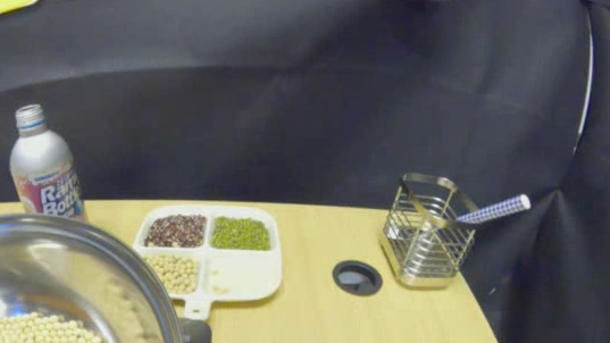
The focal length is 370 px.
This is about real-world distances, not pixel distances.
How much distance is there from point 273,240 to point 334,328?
139 mm

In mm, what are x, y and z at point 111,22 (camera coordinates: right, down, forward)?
(-257, -280, 455)

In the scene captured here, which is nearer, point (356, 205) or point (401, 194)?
point (401, 194)

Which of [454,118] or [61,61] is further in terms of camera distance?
[454,118]

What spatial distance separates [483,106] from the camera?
57.9 centimetres

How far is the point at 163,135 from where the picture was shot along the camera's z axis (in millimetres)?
547

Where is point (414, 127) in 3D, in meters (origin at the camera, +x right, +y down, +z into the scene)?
(0.183, -0.091, 0.593)

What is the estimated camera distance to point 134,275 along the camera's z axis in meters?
0.166

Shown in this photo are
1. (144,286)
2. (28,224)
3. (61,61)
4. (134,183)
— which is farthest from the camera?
(134,183)

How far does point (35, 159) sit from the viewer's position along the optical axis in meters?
0.271

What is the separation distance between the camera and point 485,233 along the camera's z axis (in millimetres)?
693

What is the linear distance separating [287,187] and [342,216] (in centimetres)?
15.9

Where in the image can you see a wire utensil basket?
[424,242]

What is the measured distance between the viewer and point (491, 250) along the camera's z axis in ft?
2.360

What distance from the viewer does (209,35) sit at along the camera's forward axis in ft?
1.620

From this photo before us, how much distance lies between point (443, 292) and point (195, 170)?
424 mm

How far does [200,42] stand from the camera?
1.625ft

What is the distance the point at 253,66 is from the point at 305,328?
1.358 feet
